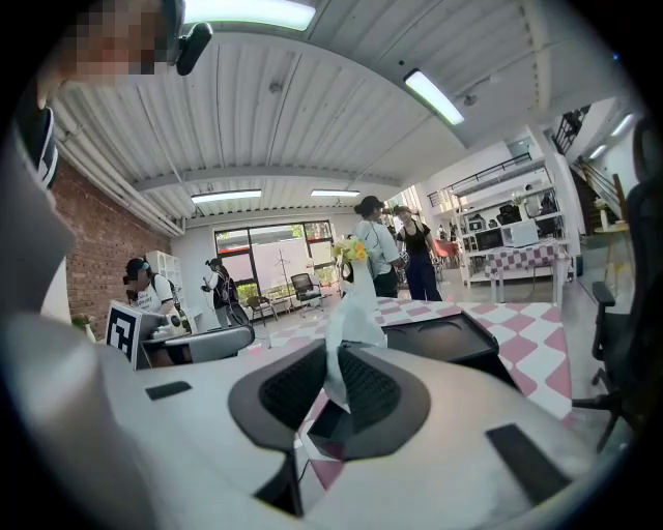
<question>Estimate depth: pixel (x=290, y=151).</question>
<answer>Close to 218 cm.</answer>
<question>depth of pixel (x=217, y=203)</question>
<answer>Close to 301 cm.</answer>
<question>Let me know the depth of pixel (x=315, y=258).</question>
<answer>Depth: 471 cm.</answer>
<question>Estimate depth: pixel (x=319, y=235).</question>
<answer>Around 492 cm.</answer>
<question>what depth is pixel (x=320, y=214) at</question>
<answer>Roughly 484 cm.</answer>
